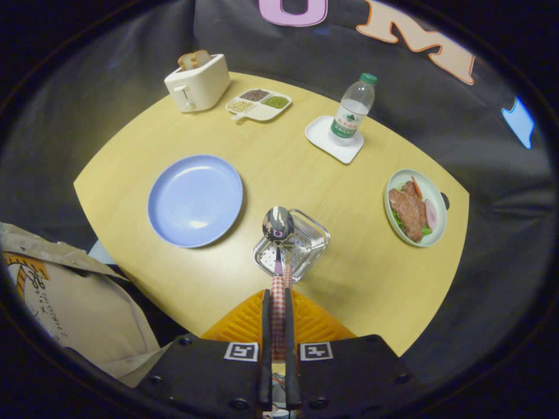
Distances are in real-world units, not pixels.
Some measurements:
point column 400, row 216 / point column 179, row 90 distance	63.9 centimetres
Euclidean the blue plate at column 195, row 199–the spoon at column 278, row 224	23.1 centimetres
the spoon at column 278, row 224/the yellow table at column 358, row 273 farther from lens	The yellow table
point column 179, row 90 distance from lens	35.1 centimetres
